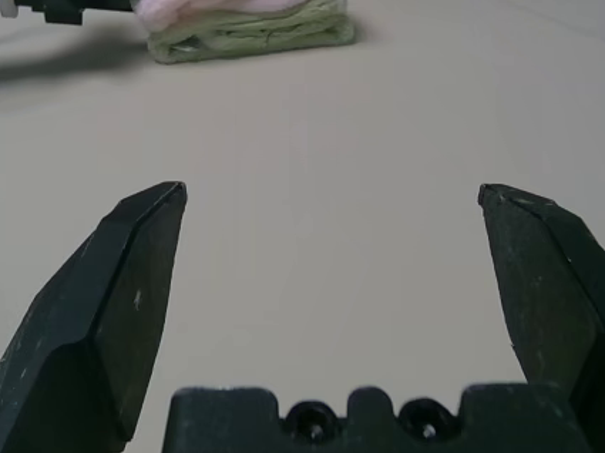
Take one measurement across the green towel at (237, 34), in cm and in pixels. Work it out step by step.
Real size: about 17.4 cm
Edges: (150, 50), (347, 16)
Size in the image = sqrt((347 - 150)^2 + (50 - 16)^2) = 200 px
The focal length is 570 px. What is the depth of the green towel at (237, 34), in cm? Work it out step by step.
Depth = focal length * real size / size in the image = 570 * 17.4 / 200 = 49.6 cm
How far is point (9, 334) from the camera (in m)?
0.235
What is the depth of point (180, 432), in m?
0.060
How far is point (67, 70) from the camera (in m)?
0.481
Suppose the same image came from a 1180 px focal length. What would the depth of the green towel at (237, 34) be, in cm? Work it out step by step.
Depth = focal length * real size / size in the image = 1180 * 17.4 / 200 = 102.7 cm
